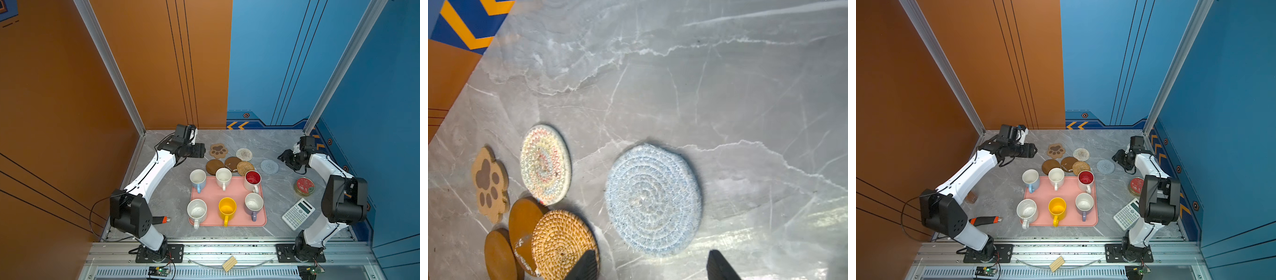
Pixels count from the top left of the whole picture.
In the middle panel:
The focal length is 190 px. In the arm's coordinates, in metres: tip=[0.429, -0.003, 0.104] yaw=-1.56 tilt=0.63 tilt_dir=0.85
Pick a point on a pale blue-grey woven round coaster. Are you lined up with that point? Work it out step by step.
Pale blue-grey woven round coaster: pixel (653, 199)
Going straight down, the gripper lands at: (698, 207)
Gap right in the image ≈ -0.046 m
Gap up in the image ≈ -0.001 m
Image right, in the arm's axes = (cos(yaw), sin(yaw)) = (cos(-1.56), sin(-1.56)) = (0.011, -1.000)
Image up, in the arm's axes = (-sin(yaw), cos(yaw)) = (1.000, 0.011)
Move = gap right × image right + gap up × image up = -0.046 × (0.011, -1.000) + (-0.001) × (1.000, 0.011) = (-0.002, 0.046) m
Goal = tip + move = (0.429, -0.003) + (-0.002, 0.046) = (0.427, 0.043) m
Distance to move = √((-0.002)² + 0.046²) = 0.046 m
Lined up (within 0.02 m)? 0.046 ≥ 0.02, so no
